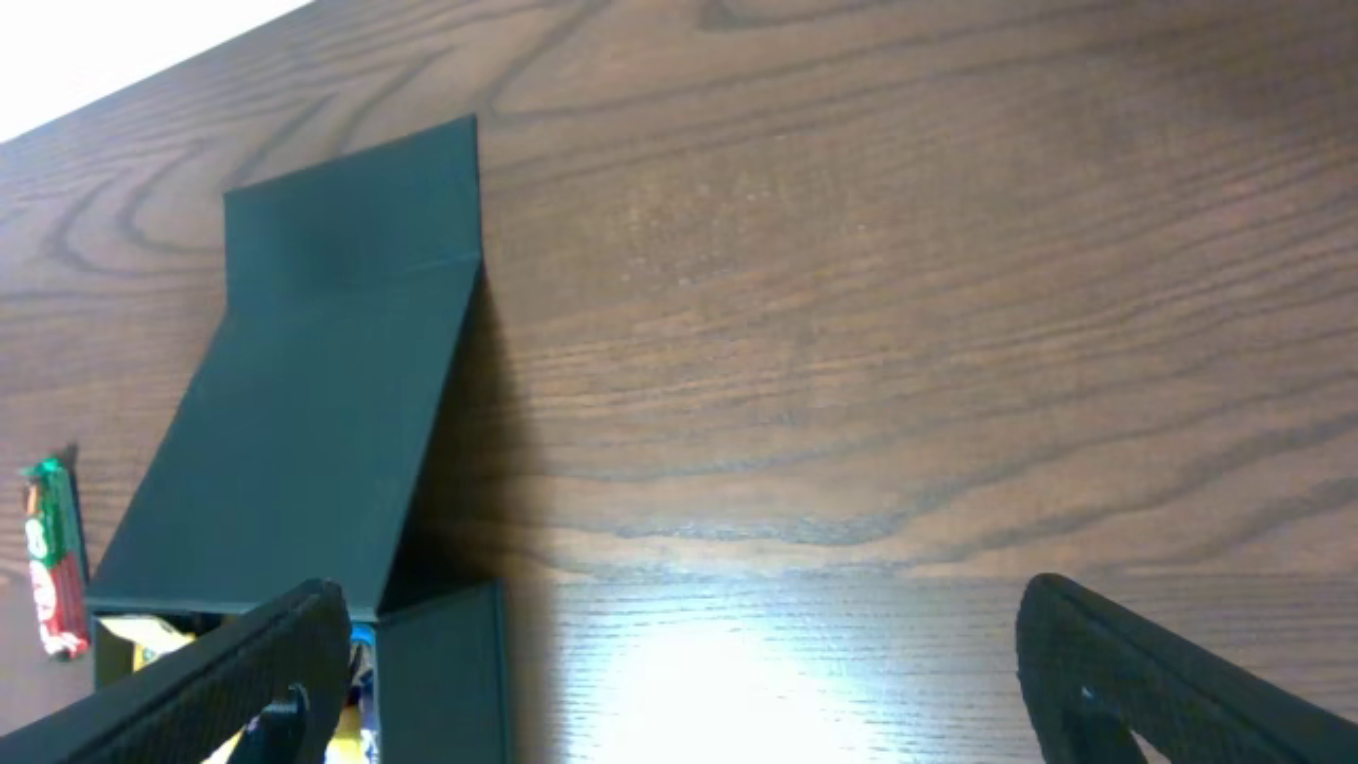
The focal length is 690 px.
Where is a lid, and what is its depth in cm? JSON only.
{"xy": [270, 501], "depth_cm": 33.1}
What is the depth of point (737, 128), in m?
0.31
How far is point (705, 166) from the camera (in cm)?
31.5
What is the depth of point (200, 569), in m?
0.33
